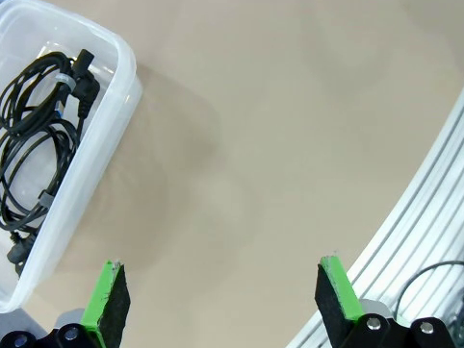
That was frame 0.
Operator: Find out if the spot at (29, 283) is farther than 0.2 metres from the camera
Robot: yes
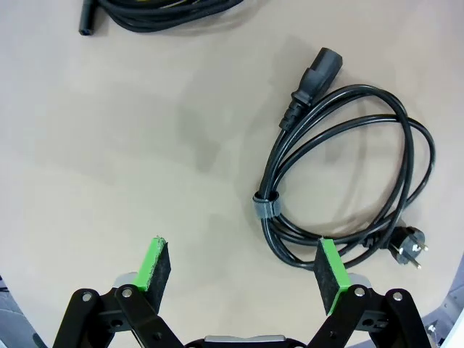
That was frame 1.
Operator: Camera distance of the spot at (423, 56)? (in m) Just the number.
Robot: 0.170
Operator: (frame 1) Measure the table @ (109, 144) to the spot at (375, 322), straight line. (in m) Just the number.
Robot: 0.198
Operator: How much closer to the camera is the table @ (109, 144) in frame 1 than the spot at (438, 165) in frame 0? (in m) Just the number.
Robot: 0.355
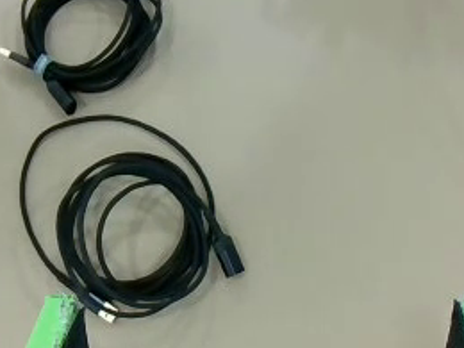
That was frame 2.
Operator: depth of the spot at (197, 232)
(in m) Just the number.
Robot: 0.513
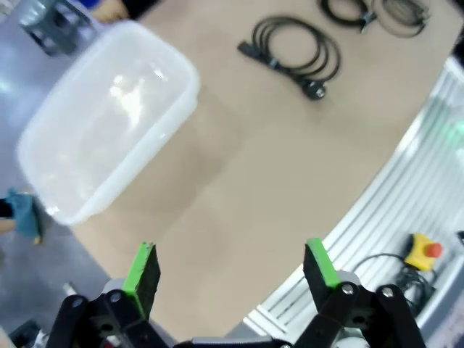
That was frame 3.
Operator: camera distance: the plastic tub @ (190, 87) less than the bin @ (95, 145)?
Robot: yes
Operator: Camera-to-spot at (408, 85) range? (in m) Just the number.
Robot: 0.461
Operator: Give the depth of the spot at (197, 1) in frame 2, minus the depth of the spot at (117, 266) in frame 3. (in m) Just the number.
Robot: 0.128
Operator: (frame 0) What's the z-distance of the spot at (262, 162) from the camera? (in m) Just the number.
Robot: 0.408
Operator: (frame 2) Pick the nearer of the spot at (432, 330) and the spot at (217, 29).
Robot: spot at (432, 330)
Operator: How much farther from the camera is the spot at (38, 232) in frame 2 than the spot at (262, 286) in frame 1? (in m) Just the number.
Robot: 0.288
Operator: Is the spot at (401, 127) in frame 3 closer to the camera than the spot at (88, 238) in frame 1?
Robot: no
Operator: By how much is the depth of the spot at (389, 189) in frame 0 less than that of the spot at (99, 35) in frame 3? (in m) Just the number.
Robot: 1.097
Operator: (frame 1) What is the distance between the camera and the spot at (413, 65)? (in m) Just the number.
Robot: 0.173
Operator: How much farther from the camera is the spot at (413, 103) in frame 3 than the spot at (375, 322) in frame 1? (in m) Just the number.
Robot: 0.373
